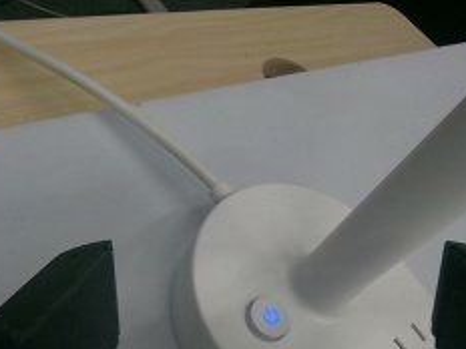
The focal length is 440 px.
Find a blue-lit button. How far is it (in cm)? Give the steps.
Pixel: (268, 319)
Edges: (269, 299), (269, 339)
Size in pixels = 339 - 299 = 40 px
True size: about 1.4 cm
Depth = focal length * true size / size in pixels = 440 * 1.4 / 40 = 15.4 cm
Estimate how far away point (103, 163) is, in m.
0.20
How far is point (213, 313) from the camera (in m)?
0.14
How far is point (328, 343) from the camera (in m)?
0.15
